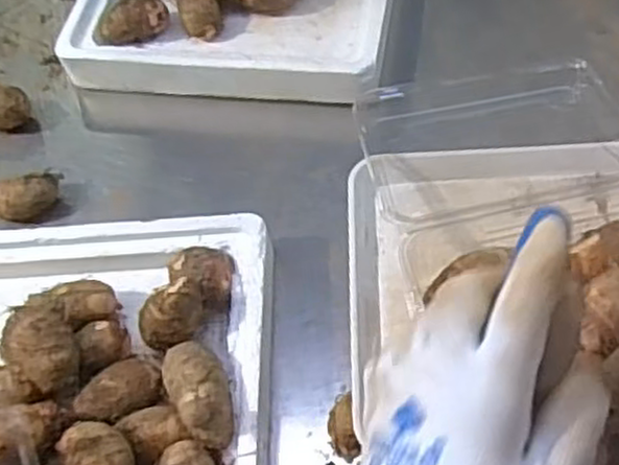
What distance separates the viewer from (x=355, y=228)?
0.482m

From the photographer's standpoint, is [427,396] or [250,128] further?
[250,128]

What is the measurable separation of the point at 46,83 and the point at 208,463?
447 millimetres

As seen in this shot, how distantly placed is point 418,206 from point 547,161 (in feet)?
0.309

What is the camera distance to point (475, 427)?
0.268 m

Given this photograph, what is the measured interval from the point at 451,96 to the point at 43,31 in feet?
1.422

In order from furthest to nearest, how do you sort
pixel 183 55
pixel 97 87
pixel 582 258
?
pixel 97 87
pixel 183 55
pixel 582 258

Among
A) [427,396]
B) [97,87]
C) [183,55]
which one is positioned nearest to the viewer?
[427,396]

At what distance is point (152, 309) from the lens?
21.21 inches

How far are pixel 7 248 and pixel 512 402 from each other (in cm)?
46.1

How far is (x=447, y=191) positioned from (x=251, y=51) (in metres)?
0.296

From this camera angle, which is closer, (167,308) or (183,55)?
(167,308)

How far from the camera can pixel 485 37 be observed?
0.721 meters

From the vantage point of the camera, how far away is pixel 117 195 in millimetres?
681

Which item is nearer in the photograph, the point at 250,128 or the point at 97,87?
the point at 250,128

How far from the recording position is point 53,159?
0.713 m

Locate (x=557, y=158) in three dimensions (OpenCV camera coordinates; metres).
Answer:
(0.168, -0.050, 0.491)

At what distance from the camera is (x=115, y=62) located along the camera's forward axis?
0.695 m

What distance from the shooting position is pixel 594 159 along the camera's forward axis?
1.600 ft

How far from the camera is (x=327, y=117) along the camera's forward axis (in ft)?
2.210

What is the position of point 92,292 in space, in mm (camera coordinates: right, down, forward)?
(-158, 42, 582)

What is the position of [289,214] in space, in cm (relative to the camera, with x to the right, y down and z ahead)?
(-1.5, -1.6, 64.1)

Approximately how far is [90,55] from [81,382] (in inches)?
11.96
